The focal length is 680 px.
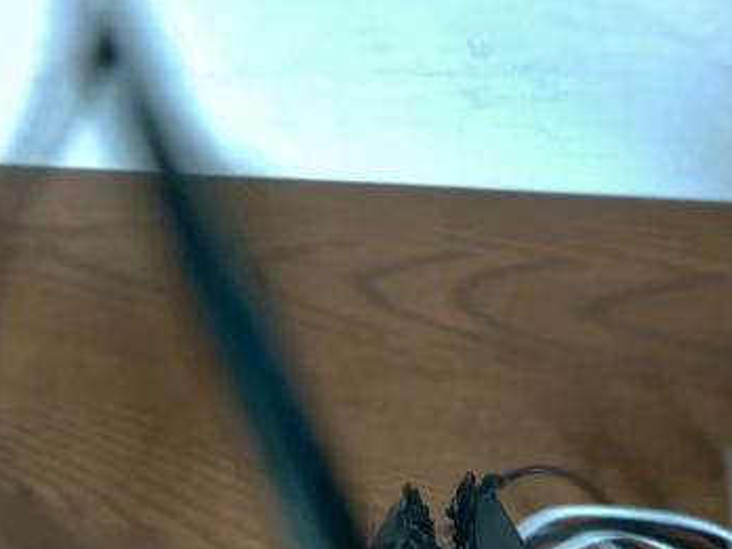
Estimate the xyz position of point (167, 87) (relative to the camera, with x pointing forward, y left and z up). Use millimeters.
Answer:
(627, 174, 165)

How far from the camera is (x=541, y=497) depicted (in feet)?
1.51

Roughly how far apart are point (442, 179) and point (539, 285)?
13.9cm

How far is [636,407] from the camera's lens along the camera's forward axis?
0.47m

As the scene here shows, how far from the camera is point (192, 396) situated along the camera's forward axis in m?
0.61

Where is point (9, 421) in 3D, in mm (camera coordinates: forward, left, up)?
(673, 338, -141)

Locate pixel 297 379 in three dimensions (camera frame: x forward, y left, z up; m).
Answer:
(0.578, 0.056, -0.089)

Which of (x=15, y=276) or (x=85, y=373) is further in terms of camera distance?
(x=15, y=276)

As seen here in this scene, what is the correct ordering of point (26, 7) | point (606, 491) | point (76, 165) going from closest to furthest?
point (606, 491) → point (26, 7) → point (76, 165)

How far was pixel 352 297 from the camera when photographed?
60.0 centimetres

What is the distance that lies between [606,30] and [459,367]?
26.3 cm

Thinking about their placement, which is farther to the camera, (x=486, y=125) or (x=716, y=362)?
(x=486, y=125)

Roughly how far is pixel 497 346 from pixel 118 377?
13.98 inches

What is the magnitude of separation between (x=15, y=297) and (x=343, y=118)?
42.3 centimetres

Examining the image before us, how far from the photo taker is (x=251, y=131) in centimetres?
64.6

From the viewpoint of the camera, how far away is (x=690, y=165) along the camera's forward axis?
49.3cm

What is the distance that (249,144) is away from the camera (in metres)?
0.67

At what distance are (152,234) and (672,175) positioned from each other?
0.51 m

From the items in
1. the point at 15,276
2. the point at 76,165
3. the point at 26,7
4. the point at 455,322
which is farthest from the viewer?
the point at 76,165

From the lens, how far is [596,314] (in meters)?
0.51

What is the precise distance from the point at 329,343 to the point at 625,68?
12.42 inches

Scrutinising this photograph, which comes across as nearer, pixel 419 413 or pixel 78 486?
pixel 419 413

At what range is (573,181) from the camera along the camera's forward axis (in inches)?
21.94
